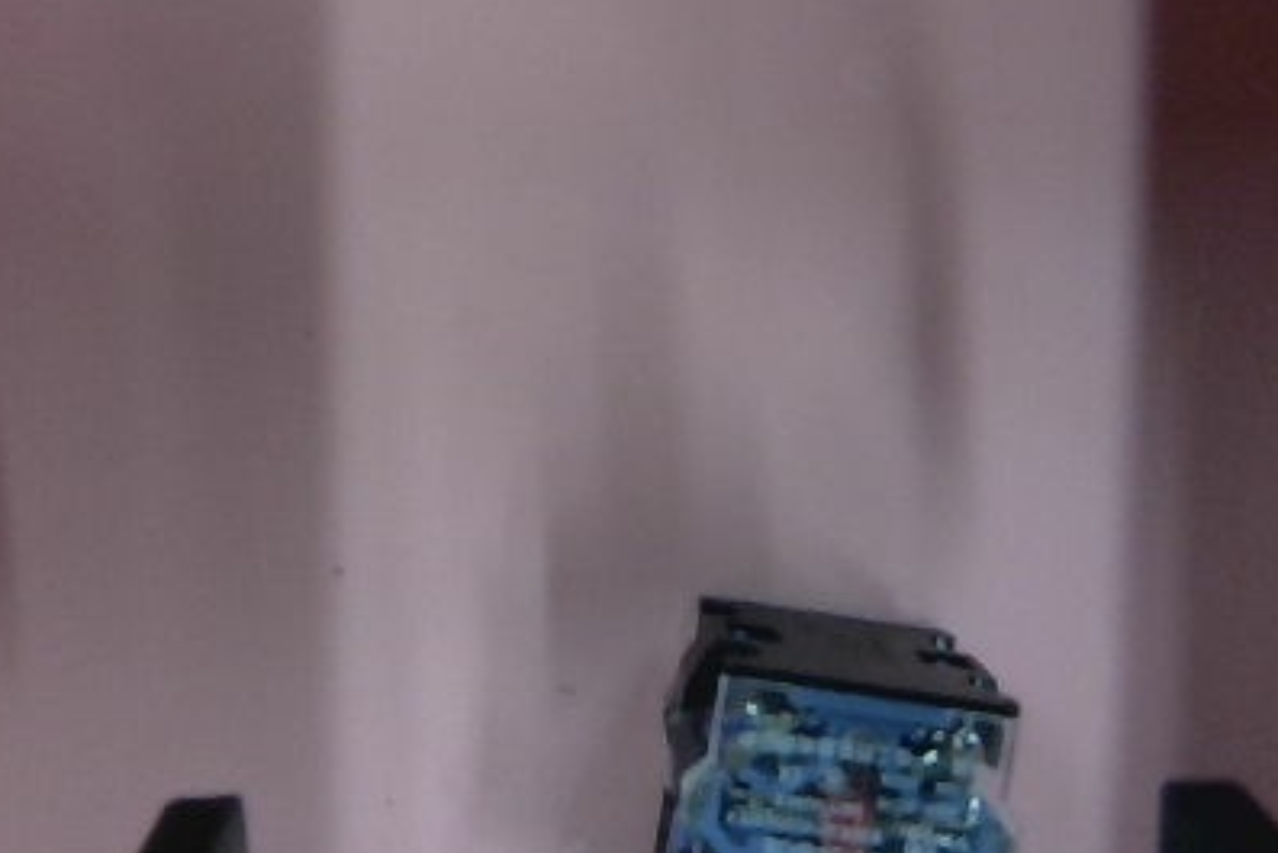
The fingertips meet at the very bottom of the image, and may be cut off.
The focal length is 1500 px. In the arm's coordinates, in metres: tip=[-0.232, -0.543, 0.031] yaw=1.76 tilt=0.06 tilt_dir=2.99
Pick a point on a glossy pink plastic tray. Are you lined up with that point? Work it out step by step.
Glossy pink plastic tray: at (33, 152)
Spot straight below the gripper: (694, 823)
Offset right in the picture ≈ -0.075 m
Offset up in the picture ≈ 0.074 m
Picture right, in the arm's axes = (cos(yaw), sin(yaw)) = (cos(1.76), sin(1.76)) = (-0.188, 0.982)
Picture up, in the arm's axes = (-sin(yaw), cos(yaw)) = (-0.982, -0.188)
Move = offset right × picture right + offset up × picture up = -0.075 × (-0.188, 0.982) + 0.074 × (-0.982, -0.188) = (-0.059, -0.088) m
New position = tip + move = (-0.232, -0.543) + (-0.059, -0.088) = (-0.291, -0.631) m
Distance to move = √((-0.059)² + (-0.088)²) = 0.106 m
Lined up (within 0.02 m)? 0.106 ≥ 0.02, so no
